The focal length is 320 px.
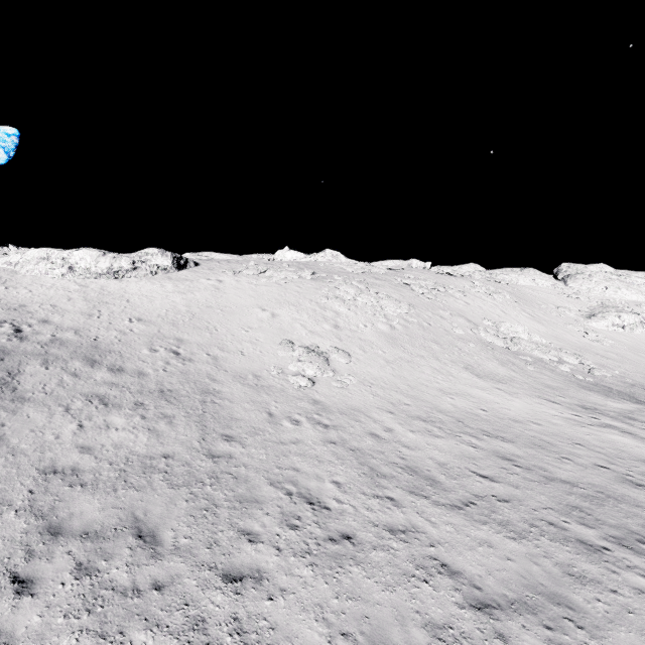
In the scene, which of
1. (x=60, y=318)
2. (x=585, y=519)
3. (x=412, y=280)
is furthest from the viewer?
(x=412, y=280)

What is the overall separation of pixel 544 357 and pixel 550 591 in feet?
74.9

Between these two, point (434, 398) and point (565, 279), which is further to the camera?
point (565, 279)

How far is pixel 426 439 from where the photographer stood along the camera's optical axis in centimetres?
1320

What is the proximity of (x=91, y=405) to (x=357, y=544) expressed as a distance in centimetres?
1022

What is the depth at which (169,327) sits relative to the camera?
786 inches

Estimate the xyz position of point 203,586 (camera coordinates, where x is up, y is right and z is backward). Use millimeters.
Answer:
(-5143, -2330, -6293)

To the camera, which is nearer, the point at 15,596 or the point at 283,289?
the point at 15,596

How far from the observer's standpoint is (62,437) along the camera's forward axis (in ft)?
32.0

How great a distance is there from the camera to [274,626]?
580cm

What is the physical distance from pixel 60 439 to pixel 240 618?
300 inches

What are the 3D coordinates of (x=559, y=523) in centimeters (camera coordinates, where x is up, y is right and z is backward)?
(-583, 689, -936)

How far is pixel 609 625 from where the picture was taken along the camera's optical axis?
21.7ft

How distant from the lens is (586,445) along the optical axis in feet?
46.8

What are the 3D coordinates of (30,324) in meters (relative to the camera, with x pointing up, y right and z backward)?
(-0.08, -15.48, -17.11)

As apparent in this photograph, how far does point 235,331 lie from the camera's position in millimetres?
20750

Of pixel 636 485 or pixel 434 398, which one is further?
pixel 434 398

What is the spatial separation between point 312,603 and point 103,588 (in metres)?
3.93

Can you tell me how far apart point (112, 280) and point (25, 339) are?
13425 mm

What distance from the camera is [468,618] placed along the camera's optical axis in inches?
252

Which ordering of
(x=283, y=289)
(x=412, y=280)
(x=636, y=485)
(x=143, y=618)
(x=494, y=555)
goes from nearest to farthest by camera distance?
(x=143, y=618), (x=494, y=555), (x=636, y=485), (x=283, y=289), (x=412, y=280)

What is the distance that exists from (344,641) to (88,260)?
99.8 ft

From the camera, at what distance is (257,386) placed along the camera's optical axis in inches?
596
